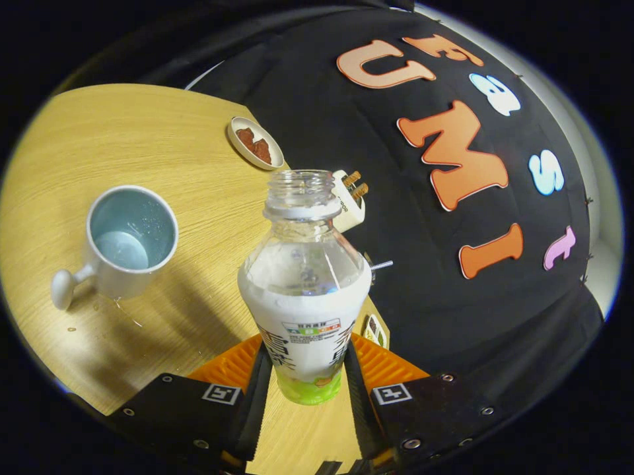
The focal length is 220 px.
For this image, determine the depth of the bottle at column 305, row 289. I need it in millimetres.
Approx. 78 mm

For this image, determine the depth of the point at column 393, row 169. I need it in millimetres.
Approx. 596 mm

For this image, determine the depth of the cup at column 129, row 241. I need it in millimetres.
Approx. 169 mm

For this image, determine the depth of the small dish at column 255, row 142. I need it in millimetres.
Approx. 563 mm

